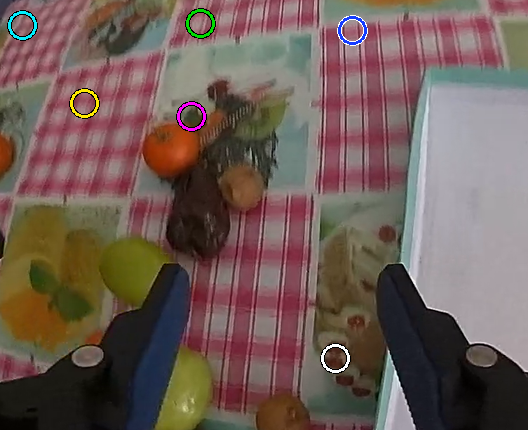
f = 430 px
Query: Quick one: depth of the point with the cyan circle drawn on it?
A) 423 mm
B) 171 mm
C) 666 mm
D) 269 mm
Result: A)
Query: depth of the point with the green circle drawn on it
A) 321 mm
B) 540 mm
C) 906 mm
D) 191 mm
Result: A)
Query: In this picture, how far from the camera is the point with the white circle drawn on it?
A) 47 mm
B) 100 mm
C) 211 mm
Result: C)
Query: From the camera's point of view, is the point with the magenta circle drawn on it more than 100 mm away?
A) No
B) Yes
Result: B)
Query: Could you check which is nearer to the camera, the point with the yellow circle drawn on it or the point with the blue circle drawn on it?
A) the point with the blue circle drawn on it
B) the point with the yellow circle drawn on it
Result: A)
